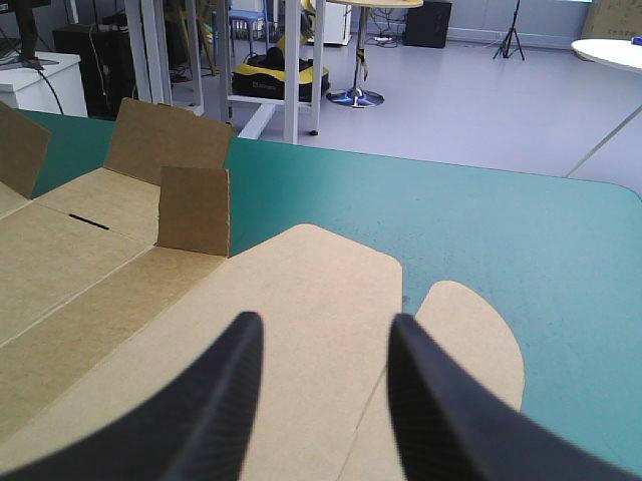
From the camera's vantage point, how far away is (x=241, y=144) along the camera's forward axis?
0.775 m

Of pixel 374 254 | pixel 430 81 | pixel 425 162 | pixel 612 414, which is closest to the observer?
pixel 612 414

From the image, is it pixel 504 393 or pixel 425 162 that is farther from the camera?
pixel 425 162

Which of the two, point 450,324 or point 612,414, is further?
point 450,324

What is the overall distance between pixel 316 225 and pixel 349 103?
2842mm

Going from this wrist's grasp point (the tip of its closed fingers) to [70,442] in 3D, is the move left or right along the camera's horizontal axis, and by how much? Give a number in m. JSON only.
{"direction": "left", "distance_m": 0.158}

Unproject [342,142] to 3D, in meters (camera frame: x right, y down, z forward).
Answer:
(0.127, -0.410, 2.723)

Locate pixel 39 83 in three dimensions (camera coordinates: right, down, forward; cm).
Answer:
(-110.7, -52.9, 197.9)

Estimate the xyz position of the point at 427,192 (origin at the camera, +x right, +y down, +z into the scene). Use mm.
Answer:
(147, -33, 674)

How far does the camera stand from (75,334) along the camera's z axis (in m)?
0.397

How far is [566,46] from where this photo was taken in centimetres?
498.6

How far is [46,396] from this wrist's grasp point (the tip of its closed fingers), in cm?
30.6

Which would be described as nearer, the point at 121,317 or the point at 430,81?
the point at 121,317

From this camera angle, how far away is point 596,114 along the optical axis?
11.256ft

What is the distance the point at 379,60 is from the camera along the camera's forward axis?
14.676 ft

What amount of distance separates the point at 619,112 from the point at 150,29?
3.153 meters

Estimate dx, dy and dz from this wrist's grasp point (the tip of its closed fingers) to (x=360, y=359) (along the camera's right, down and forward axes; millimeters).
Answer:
(31, 81, 273)

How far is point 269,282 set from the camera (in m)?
0.473

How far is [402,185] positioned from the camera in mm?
687

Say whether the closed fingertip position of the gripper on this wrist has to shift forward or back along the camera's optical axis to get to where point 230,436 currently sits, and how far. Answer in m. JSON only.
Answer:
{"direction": "back", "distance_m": 0.034}

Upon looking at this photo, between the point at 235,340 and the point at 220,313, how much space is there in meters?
0.341

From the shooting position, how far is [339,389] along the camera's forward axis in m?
0.367

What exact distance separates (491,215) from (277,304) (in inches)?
12.76

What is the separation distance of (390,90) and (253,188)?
3.205 meters

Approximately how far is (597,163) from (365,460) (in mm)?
2813

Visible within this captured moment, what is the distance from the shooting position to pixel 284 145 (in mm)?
787

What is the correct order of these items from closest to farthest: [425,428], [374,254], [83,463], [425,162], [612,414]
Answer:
[83,463] → [425,428] → [612,414] → [374,254] → [425,162]
